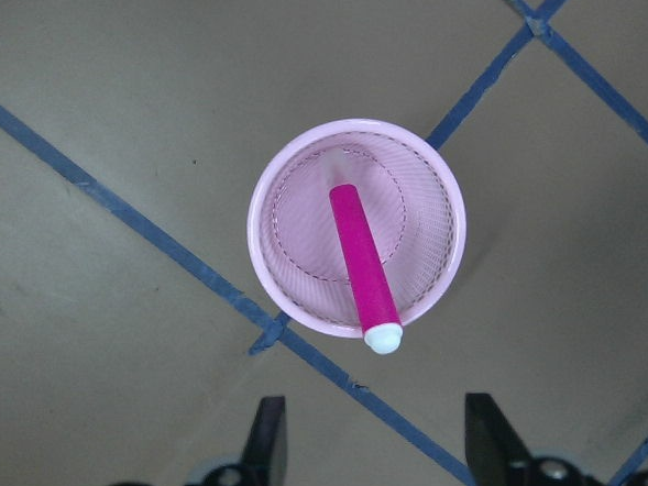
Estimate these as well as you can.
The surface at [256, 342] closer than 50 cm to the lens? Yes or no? Yes
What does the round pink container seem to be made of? Plastic
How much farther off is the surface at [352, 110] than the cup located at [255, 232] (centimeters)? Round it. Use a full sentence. The surface at [352, 110] is farther from the camera than the cup located at [255, 232] by 9 cm.
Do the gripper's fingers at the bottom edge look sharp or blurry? Somewhat blurry
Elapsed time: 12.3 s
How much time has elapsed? 12.3 s
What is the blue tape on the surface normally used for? It is normally used for masking or marking out areas on a surface.
